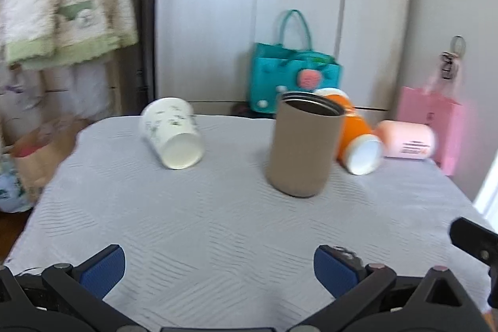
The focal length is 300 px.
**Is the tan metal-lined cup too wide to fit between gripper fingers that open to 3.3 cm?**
Yes.

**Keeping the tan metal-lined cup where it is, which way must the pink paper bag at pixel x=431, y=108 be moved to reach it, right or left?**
left

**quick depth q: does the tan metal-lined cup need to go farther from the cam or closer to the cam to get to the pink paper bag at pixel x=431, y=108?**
farther

